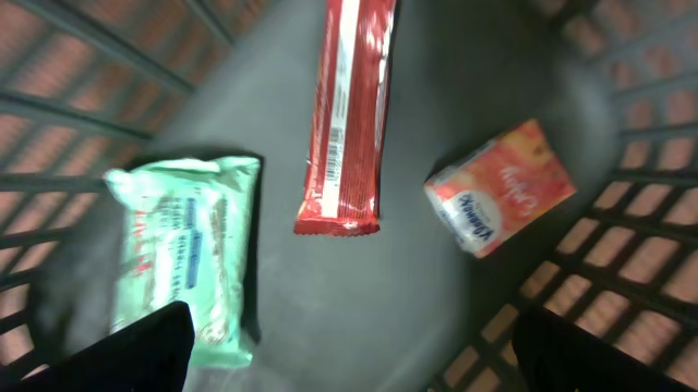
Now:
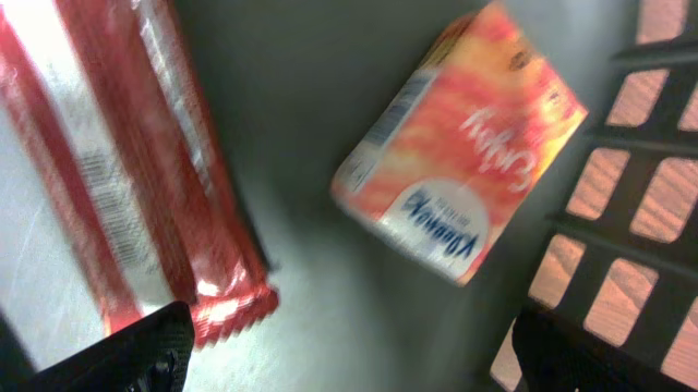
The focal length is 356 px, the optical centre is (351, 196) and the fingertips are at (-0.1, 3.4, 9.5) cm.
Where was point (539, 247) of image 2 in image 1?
[534, 265]
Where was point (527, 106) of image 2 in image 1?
[538, 174]
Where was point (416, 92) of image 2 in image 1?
[482, 148]
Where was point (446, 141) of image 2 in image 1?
[490, 175]
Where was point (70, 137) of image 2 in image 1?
[332, 118]
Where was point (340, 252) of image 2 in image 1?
[417, 222]
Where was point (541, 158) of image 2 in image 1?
[541, 204]
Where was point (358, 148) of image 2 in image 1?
[446, 167]
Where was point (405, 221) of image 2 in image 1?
[457, 207]
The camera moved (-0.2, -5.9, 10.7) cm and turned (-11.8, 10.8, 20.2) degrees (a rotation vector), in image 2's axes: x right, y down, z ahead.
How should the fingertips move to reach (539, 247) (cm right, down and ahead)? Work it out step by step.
Same point in image 1: (534, 265)
Lens distortion: small
Without the rotation = (534, 265) rotated by (11.8, -10.8, -20.2) degrees = (456, 139)
Shift in y = 139 − 247 = -108 px
Pixels from centre = 139 − 196 = -57 px
Depth = (focal length × move down − pixels from centre × move ahead) ÷ shift = (356 × (-5.9) − (-57) × 10.7) ÷ (-108) = (-2100.4 − (-609.9)) ÷ (-108) = -1490.5 ÷ (-108) = 13.8 cm
Right of the camera = (x − centre x) × depth ÷ focal length = (539 − 351) × 13.8 ÷ 356 = 7.3 cm
Down from the camera = (y − centre y) × depth ÷ focal length = (247 − 196) × 13.8 ÷ 356 = 2.0 cm
From the fingertips = (right, down, depth) − fingertips = (7.3, 2.0, 13.8) − (-0.1, 3.4, 9.5) = (7.4, -1.4, 4.3) cm
If I closed now, would that point be between the fingertips? no
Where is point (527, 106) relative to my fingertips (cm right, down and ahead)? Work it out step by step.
Same point in image 1: (538, 174)
Lens distortion: small
Without the rotation = (538, 174) rotated by (11.8, -10.8, -20.2) degrees = (437, 53)
Shift in x = 437 − 527 = -90 px
Pixels from centre = 437 − 351 = 86 px
Depth = (focal length × move right − pixels from centre × move ahead) ÷ shift = (356 × (-0.2) − 86 × 10.7) ÷ (-90) = (-71.2 − 920.2) ÷ (-90) = -991.4 ÷ (-90) = 11.0 cm
Right of the camera = (x − centre x) × depth ÷ focal length = (527 − 351) × 11.0 ÷ 356 = 5.4 cm
Down from the camera = (y − centre y) × depth ÷ focal length = (106 − 196) × 11.0 ÷ 356 = -2.8 cm
From the fingertips = (right, down, depth) − fingertips = (5.4, -2.8, 11.0) − (-0.1, 3.4, 9.5) = (5.5, -6.2, 1.5) cm
If I closed now, would that point be between the fingertips? no
